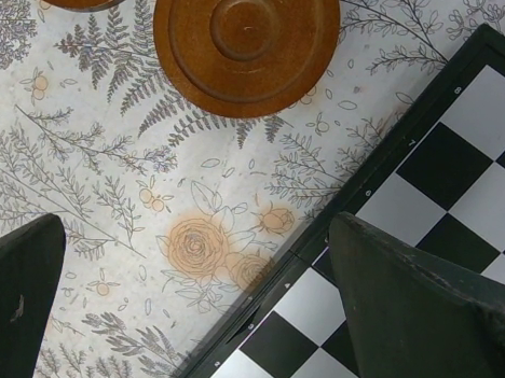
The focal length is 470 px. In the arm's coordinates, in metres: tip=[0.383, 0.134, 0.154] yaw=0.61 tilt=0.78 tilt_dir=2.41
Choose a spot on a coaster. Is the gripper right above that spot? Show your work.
Coaster: at (246, 21)
Going straight down, the gripper lands at: (252, 166)
Offset right in the image ≈ -0.002 m
Offset up in the image ≈ 0.088 m
Image right, in the arm's axes = (cos(yaw), sin(yaw)) = (cos(0.61), sin(0.61)) = (0.820, 0.573)
Image up, in the arm's axes = (-sin(yaw), cos(yaw)) = (-0.573, 0.820)
Move = offset right · image right + offset up · image up = -0.002 · (0.820, 0.573) + 0.088 · (-0.573, 0.820) = (-0.052, 0.071) m
Target = tip + move = (0.383, 0.134) + (-0.052, 0.071) = (0.331, 0.205) m
Length of the move = √((-0.052)² + 0.071²) = 0.088 m
Lined up (within 0.02 m)? 0.088 ≥ 0.02, so no
